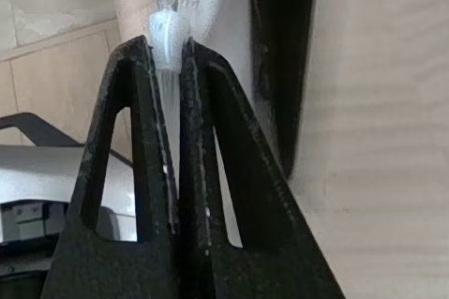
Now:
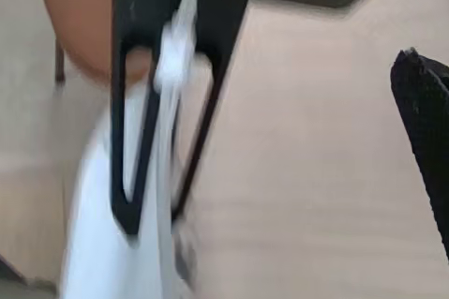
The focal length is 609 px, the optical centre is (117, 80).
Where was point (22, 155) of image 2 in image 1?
[63, 16]
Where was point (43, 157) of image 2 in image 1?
[83, 15]
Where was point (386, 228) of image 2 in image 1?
[341, 106]
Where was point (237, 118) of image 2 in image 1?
hidden
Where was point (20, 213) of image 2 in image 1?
[70, 73]
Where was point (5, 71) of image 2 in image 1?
out of view
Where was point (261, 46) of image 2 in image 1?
out of view
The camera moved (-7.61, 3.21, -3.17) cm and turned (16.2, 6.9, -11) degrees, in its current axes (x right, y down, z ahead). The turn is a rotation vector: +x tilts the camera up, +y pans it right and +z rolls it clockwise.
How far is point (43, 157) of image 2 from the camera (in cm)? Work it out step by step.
Match in image 1: (83, 15)
Lens distortion: small
With the camera's turn undone = (83, 15) rotated by (-16.2, -6.9, 11) degrees = (5, 175)
Parallax in x = 5 - 43 = -38 px
Pixels from centre = 5 - 117 = -112 px
Depth = (focal length * move right - pixels from centre * move ahead) / parallax = (609 * (-7.61) - (-112) * (-3.17)) / (-38) = (-4634.49 - 355.04) / (-38) = -4989.53 / (-38) = 131.3 cm
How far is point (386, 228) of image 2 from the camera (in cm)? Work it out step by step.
Match in image 1: (341, 106)
Lens distortion: small
With the camera's turn undone = (341, 106) rotated by (-16.2, -6.9, 11) degrees = (246, 318)
Parallax in x = 246 - 386 = -140 px
Pixels from centre = 246 - 117 = 129 px
Depth = (focal length * move right - pixels from centre * move ahead) / parallax = (609 * (-7.61) - 129 * (-3.17)) / (-140) = (-4634.49 - (-408.93)) / (-140) = -4225.56 / (-140) = 30.2 cm
